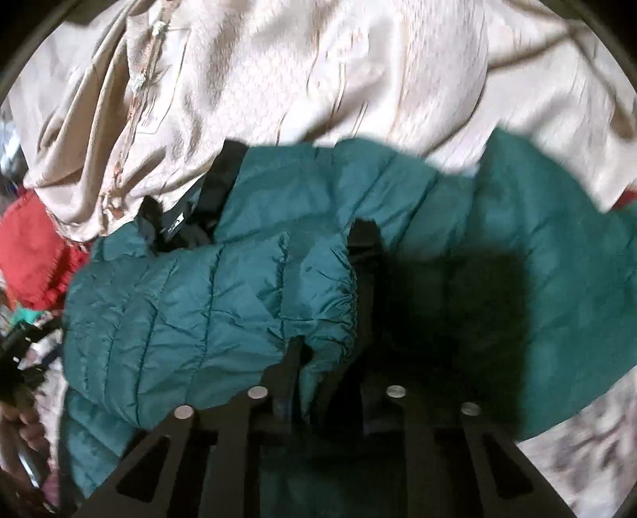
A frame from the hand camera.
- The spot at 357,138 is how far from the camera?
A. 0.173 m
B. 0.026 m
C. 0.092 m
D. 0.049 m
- A. 0.173 m
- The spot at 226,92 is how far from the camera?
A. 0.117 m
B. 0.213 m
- B. 0.213 m
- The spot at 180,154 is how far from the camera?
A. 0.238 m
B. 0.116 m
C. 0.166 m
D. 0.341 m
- A. 0.238 m
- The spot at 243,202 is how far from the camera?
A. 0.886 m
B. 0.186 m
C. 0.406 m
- B. 0.186 m
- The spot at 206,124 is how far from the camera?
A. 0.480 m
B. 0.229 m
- B. 0.229 m
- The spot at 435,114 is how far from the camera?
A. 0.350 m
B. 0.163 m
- B. 0.163 m
